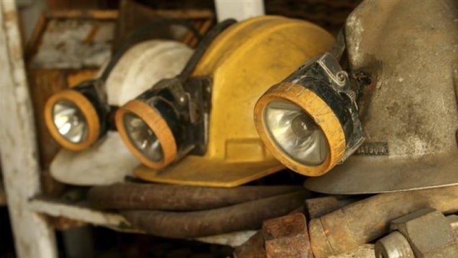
<question>Before I do anything, I need to know how wide the orange rubber lamp ring near (x=315, y=114) is. Report lengths in inches.</question>
<answer>3.0 in</answer>
<question>What width must the gripper clear to close on the headlamp near (x=310, y=117)? Report lengths in inches.</question>
<answer>3.3 in</answer>
<question>Compute the real length of the lamp lens near (x=296, y=133). Report lengths in inches.</question>
<answer>2.5 in</answer>
<question>Depth comparison between the lamp lens near (x=296, y=133) and the miner's helmet near (x=218, y=104): which is farther?</question>
<answer>the miner's helmet</answer>
